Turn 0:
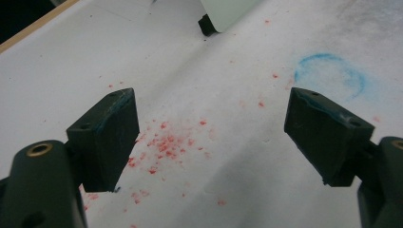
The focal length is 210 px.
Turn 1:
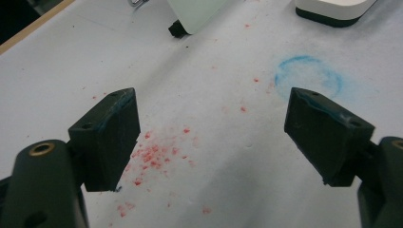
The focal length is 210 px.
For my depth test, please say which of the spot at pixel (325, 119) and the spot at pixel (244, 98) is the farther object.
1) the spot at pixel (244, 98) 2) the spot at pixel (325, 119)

1)

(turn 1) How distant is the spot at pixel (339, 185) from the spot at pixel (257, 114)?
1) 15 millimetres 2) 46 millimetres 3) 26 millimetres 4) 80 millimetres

4)

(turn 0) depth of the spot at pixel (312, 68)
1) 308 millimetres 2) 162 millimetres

2)

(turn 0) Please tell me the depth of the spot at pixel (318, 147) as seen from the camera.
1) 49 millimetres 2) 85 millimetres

2)

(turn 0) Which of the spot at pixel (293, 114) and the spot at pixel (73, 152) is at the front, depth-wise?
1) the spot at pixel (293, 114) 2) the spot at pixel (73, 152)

2)

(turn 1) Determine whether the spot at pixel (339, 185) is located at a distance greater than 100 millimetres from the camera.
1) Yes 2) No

2)

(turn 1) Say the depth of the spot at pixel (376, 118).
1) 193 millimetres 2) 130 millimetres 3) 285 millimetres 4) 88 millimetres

2)

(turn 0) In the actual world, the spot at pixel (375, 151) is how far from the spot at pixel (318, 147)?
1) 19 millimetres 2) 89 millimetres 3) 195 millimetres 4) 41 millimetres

1)

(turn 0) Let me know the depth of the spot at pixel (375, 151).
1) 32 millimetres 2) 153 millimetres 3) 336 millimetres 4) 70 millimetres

4)

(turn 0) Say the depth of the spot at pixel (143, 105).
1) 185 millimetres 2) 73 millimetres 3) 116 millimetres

1)

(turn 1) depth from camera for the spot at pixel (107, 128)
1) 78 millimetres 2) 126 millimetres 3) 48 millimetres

1)

